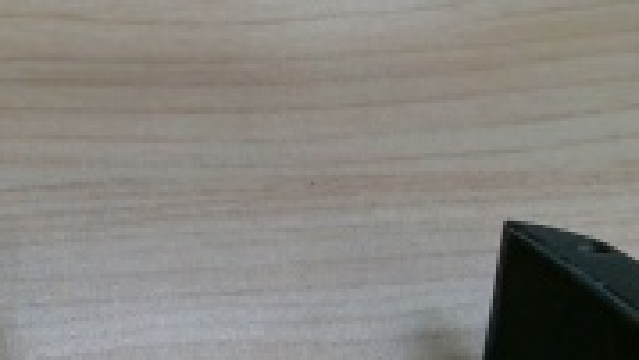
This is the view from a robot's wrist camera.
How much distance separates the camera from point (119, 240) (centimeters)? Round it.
11 cm.
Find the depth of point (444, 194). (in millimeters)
124 mm.
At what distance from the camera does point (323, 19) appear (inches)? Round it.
5 in.
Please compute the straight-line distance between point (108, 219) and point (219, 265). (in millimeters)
18 mm.
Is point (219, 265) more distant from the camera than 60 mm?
Yes.
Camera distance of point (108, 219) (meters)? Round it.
0.11 m.
